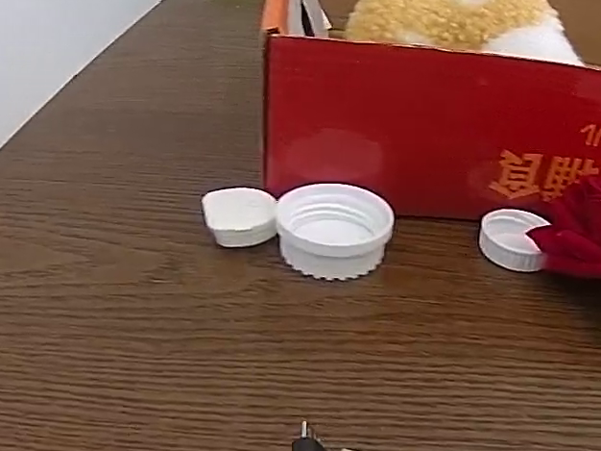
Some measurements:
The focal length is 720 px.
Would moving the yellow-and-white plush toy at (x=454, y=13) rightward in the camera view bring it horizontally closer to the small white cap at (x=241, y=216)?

No

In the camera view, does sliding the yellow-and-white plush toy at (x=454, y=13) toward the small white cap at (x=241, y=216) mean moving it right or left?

Left

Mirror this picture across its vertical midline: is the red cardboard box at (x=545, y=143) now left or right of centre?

Left

